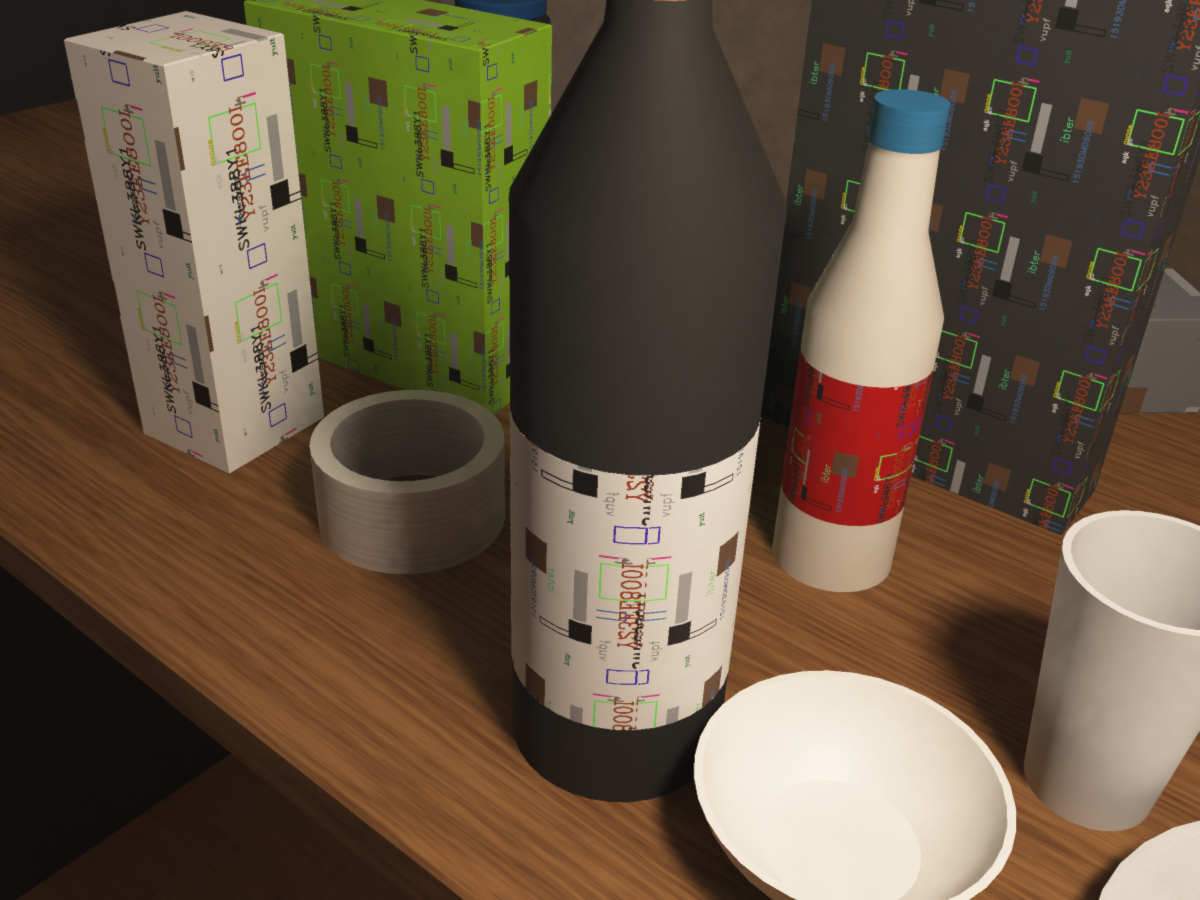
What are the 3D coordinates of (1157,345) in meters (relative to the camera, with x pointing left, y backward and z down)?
(-0.331, -0.712, -0.062)

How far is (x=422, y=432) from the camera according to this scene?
64.0cm

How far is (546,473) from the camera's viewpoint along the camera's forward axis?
1.309ft

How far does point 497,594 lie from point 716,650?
0.15 metres

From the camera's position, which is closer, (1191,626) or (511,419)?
(511,419)

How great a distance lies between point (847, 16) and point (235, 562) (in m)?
0.40

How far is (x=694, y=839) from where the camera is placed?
0.46 m

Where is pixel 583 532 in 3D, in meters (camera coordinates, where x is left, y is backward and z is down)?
(0.006, -0.402, 0.028)

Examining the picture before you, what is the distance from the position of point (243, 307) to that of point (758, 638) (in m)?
0.31

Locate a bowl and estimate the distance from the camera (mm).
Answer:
(852,791), 473 mm

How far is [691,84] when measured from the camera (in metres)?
0.34

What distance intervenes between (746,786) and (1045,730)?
0.12 metres

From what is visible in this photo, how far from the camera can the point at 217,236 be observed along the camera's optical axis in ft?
1.93

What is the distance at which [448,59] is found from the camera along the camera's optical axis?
1.969ft

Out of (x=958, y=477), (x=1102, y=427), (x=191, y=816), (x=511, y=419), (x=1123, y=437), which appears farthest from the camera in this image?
(x=191, y=816)

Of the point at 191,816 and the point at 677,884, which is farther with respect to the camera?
the point at 191,816

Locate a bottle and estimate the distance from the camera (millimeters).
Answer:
(866, 362), 515 millimeters

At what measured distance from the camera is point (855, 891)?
1.425 ft

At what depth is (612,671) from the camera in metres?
0.43
